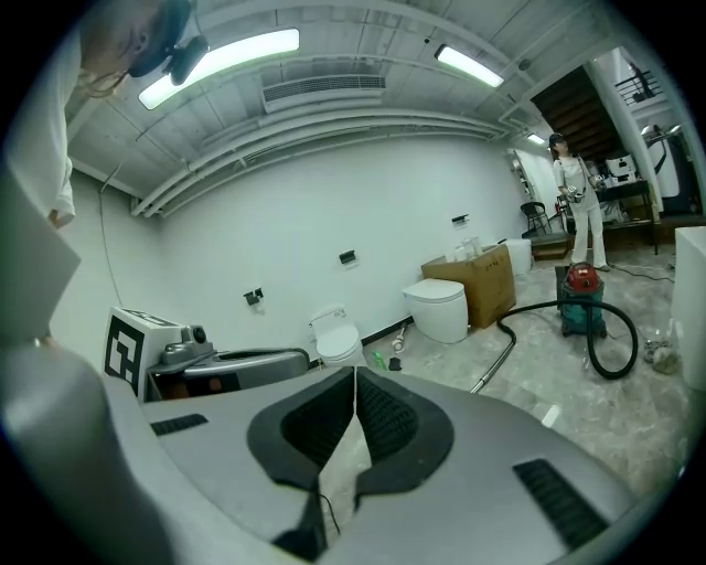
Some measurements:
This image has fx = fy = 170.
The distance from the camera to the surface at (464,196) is 2.23 m.
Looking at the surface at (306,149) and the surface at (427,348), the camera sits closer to the surface at (427,348).
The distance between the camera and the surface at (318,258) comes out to 1.83 m.
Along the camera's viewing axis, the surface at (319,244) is 1.83 m out.
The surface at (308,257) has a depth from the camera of 1.81 m.
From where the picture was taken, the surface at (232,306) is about 1.65 m away.
